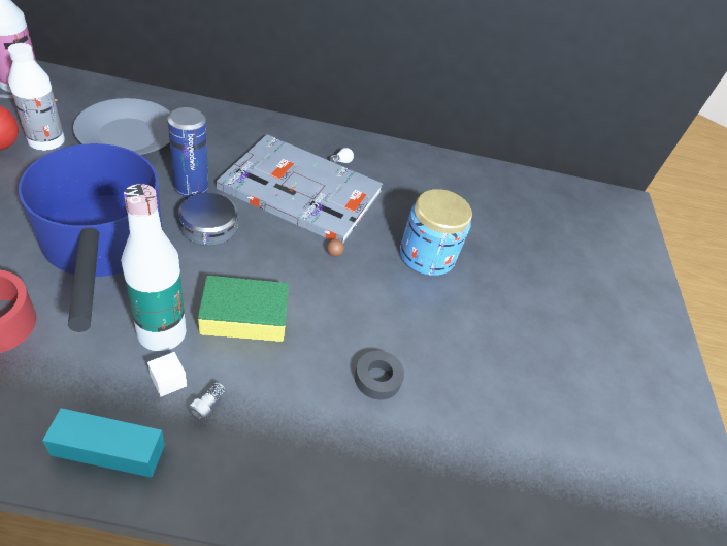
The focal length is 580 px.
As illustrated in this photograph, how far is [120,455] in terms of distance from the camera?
0.588 meters

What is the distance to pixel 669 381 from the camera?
82.6 cm

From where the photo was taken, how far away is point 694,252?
2.380 m

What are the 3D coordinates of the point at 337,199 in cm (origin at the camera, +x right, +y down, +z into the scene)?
(-4.2, -11.9, 94.1)

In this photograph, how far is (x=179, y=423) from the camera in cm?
66.0

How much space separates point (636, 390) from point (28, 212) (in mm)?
835

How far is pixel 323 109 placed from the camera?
3.720ft

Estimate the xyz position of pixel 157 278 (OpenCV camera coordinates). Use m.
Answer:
(-0.223, 0.006, 0.622)

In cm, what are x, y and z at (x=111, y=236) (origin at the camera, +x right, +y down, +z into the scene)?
(-32.2, -4.6, 73.6)

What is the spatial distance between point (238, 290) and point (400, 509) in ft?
1.099

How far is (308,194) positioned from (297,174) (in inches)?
2.00

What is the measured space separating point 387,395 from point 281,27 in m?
0.682

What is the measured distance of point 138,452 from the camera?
0.594 meters

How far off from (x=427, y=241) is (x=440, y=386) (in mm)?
209

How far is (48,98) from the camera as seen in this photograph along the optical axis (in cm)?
88.2

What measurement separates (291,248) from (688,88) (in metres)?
0.738

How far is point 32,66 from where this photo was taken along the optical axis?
2.773ft

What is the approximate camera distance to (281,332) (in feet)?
2.439
